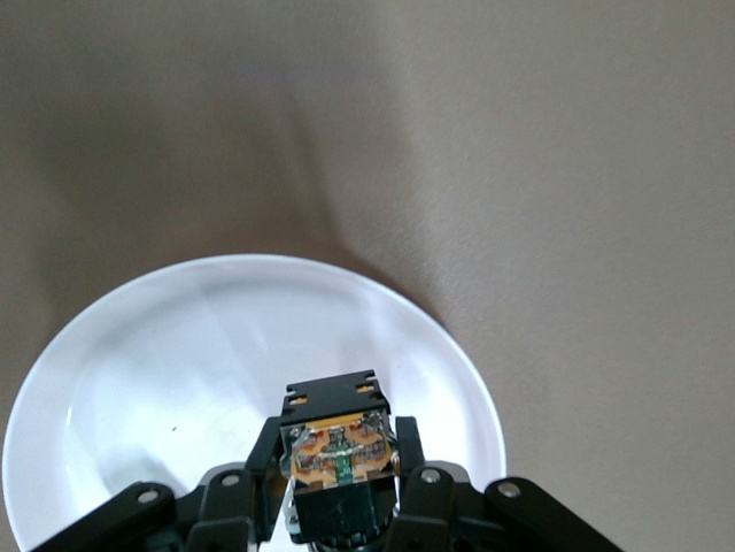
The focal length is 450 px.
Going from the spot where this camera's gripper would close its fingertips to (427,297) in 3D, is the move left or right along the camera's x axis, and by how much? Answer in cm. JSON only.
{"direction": "right", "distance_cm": 3.3}

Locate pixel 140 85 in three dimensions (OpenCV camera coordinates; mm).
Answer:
(-77, -64, 147)

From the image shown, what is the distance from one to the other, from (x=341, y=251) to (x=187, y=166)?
6.1 centimetres

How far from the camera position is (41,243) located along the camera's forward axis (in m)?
0.156

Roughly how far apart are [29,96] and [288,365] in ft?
0.413

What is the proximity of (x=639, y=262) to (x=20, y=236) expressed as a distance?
230 mm

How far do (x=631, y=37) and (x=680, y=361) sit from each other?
0.423ft

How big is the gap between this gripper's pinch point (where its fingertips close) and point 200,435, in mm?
55

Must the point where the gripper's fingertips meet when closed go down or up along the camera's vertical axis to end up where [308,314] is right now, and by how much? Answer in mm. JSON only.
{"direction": "up", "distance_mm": 47}

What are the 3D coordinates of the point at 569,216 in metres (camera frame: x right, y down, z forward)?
(0.075, -0.023, 0.167)

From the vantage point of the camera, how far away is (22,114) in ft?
0.482

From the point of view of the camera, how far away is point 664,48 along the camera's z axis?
156mm

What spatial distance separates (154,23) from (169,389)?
127 mm

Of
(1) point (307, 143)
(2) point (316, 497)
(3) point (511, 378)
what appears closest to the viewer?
(2) point (316, 497)

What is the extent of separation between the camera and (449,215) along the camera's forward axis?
164 mm

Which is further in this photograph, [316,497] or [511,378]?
[511,378]

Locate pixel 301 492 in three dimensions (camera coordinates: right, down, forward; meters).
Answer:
(-0.021, 0.065, 0.135)

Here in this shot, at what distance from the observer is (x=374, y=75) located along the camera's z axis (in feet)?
0.498

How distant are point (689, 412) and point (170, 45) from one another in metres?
0.248

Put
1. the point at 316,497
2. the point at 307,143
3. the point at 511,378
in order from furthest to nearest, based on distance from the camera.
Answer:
the point at 511,378 → the point at 307,143 → the point at 316,497

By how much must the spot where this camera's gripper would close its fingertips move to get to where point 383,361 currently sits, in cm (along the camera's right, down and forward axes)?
(1.6, -2.8, 0.3)

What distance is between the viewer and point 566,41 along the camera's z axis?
153 mm

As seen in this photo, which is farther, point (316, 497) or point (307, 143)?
point (307, 143)

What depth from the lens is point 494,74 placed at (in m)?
0.154

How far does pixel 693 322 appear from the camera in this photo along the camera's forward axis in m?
0.181

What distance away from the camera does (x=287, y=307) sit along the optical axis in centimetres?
16.0

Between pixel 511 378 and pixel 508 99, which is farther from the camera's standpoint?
pixel 511 378
